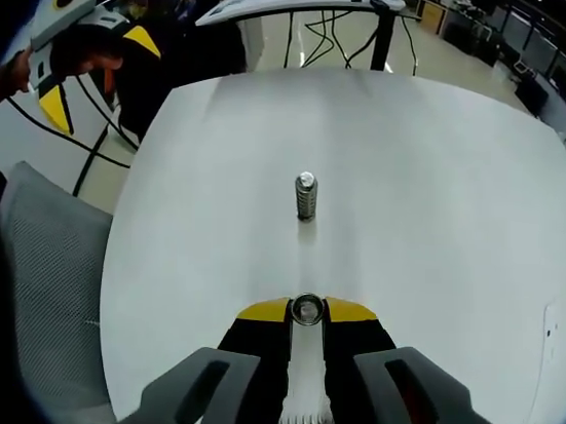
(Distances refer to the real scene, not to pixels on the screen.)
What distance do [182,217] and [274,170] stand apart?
107 mm

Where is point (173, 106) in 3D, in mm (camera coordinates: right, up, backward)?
(-191, 176, -304)

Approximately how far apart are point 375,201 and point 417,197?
49 mm

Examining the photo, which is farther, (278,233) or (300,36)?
(300,36)

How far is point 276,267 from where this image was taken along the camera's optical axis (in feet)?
0.583

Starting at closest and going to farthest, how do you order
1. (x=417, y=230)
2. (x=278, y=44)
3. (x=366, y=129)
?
(x=417, y=230), (x=366, y=129), (x=278, y=44)

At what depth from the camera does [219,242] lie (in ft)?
0.629

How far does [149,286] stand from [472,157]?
0.420 metres

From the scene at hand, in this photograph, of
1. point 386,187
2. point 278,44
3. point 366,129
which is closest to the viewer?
point 386,187

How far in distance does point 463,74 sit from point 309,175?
332.3 centimetres

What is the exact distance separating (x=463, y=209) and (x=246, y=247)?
0.233 m

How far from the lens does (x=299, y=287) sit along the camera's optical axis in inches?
6.63

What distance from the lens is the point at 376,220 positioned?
0.187 m

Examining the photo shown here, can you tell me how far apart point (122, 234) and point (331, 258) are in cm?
23.3

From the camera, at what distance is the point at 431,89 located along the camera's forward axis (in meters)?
0.278

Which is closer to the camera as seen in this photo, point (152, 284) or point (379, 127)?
point (152, 284)

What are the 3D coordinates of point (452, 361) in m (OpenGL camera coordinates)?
(0.150, -0.141, -0.116)

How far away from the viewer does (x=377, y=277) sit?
0.164 metres

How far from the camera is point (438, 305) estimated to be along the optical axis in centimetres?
14.4

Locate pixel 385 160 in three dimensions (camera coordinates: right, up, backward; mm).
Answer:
(112, 56, -215)

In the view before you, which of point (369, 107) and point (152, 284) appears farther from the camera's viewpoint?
point (369, 107)

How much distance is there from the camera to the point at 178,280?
17.9 centimetres

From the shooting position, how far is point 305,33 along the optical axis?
2187 millimetres
